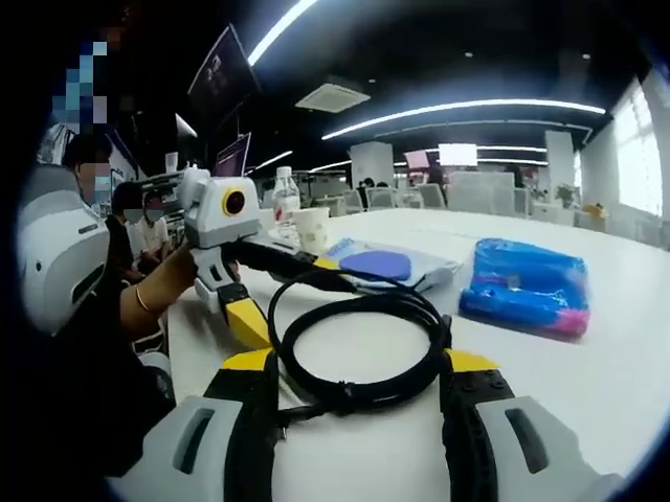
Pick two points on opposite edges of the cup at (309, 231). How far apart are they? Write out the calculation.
Actual size ≈ 5.2 cm
Endpoints: (297, 231), (326, 231)
Size in pixels = 326 − 297 = 29 px
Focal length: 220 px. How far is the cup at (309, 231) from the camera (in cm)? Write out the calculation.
Depth = focal length × actual size ÷ size in pixels = 220 × 5.2 ÷ 29 = 39.4 cm
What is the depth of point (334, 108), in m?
3.346
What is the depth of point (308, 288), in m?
0.267
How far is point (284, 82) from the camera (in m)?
2.437
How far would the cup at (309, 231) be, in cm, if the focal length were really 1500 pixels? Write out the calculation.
Depth = focal length × actual size ÷ size in pixels = 1500 × 5.2 ÷ 29 = 269.0 cm
